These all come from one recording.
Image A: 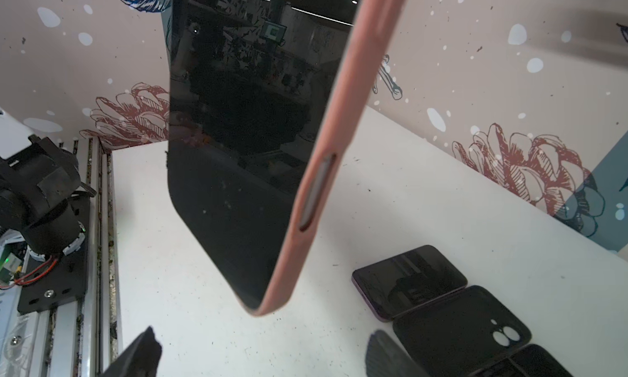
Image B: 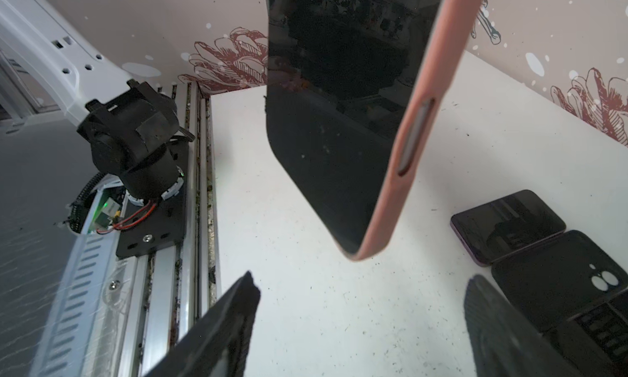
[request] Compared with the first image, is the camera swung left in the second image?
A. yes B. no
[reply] A.
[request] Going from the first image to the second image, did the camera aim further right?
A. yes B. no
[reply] B.
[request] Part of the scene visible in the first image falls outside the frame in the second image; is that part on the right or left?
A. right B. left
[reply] A.
